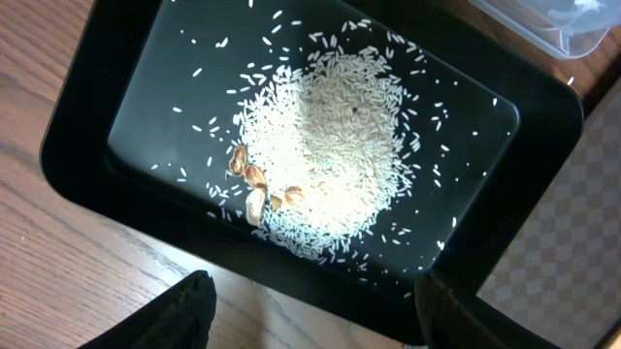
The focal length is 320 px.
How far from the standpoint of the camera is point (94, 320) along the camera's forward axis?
0.237 m

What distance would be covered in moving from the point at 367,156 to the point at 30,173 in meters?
0.228

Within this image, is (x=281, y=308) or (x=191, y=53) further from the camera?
(x=281, y=308)

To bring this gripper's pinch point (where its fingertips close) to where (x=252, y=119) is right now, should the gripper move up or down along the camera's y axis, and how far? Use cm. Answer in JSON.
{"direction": "up", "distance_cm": 7.0}

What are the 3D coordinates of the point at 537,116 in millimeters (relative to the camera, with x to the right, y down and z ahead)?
(149, -39, 208)

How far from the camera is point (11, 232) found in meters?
0.218

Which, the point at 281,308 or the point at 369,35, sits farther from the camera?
the point at 281,308

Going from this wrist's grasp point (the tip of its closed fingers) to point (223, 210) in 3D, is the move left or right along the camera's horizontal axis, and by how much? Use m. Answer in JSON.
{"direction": "left", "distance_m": 0.062}

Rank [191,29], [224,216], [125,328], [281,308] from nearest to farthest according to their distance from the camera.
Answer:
1. [125,328]
2. [191,29]
3. [224,216]
4. [281,308]

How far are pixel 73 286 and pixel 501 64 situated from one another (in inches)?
12.89

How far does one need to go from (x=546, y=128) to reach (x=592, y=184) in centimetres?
7.6

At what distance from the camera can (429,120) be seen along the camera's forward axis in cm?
21.6

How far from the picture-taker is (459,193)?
229mm

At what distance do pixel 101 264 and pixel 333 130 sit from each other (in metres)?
0.194

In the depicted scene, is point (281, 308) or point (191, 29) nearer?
point (191, 29)

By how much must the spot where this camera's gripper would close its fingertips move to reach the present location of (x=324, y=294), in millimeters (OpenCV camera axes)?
(9, 46, 116)

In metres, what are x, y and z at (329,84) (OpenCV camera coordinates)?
(0.011, -0.059, 0.206)

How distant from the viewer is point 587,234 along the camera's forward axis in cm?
24.2

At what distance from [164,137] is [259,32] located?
9.2 cm

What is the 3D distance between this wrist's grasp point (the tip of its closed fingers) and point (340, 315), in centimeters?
11.8

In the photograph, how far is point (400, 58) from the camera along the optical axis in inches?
8.12

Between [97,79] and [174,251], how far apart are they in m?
0.124

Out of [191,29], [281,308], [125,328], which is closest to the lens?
[125,328]

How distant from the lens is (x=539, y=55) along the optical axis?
0.699 feet

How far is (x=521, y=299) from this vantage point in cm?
25.1

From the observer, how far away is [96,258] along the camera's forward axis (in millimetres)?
227

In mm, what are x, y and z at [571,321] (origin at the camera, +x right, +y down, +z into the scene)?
(214, 121, 258)
